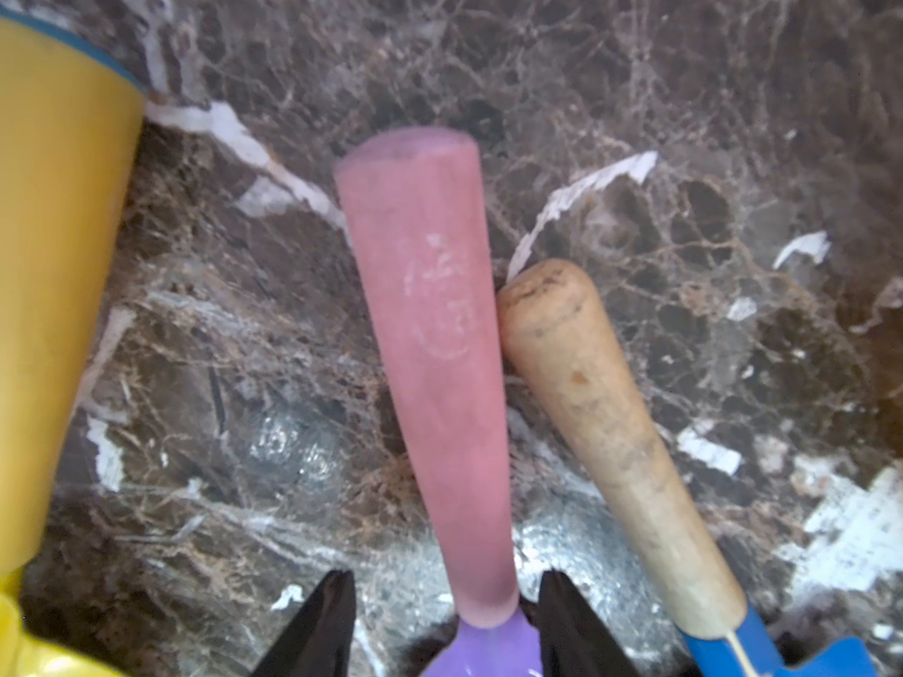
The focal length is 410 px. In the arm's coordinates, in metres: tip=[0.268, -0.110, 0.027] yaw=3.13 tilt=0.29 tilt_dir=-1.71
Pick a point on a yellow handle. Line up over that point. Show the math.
Yellow handle: at (49, 109)
Spot straight below the gripper: (445, 546)
Offset right in the picture ≈ -0.071 m
Offset up in the picture ≈ 0.095 m
Picture right, in the arm's axes = (cos(yaw), sin(yaw)) = (cos(3.13), sin(3.13)) = (-1.000, 0.012)
Picture up, in the arm's axes = (-sin(yaw), cos(yaw)) = (-0.012, -1.000)
Move = offset right · picture right + offset up · picture up = -0.071 · (-1.000, 0.012) + 0.095 · (-0.012, -1.000) = (0.070, -0.096) m
Goal = tip + move = (0.268, -0.110) + (0.070, -0.096) = (0.338, -0.206) m
Distance to move = √(0.070² + (-0.096)²) = 0.119 m
Already lined up (within 0.02 m)? 0.119 ≥ 0.02, so no
